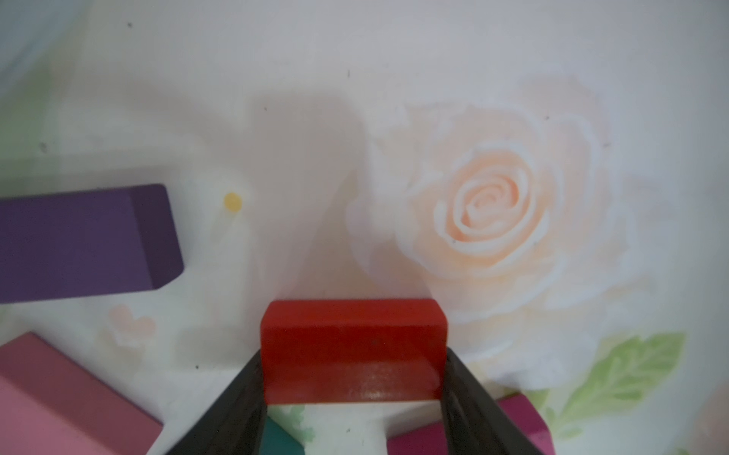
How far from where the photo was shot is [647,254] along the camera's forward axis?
9.6cm

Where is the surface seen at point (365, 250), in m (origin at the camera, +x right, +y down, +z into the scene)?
(0.003, 0.010, 0.091)

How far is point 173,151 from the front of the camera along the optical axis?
3.30 inches

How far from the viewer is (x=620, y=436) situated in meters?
0.11

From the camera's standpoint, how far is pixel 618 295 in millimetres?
99

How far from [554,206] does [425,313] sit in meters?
0.06

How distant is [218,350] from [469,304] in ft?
0.32

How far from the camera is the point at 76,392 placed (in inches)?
3.58

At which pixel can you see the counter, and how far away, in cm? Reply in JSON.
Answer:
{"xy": [512, 58], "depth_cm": 8.1}

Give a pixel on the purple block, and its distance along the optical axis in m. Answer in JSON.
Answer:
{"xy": [82, 240], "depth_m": 0.075}

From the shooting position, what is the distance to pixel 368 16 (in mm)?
77

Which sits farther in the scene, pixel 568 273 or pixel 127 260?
pixel 568 273

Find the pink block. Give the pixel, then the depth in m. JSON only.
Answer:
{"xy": [58, 397], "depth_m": 0.087}

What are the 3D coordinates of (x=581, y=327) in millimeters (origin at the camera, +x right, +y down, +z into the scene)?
(90, 40, 101)

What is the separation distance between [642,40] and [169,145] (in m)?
0.15

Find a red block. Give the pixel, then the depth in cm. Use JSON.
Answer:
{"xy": [353, 327], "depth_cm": 8.2}

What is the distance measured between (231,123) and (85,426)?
0.360 ft

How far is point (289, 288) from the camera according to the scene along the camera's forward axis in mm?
93

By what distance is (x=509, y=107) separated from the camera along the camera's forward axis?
8.4cm
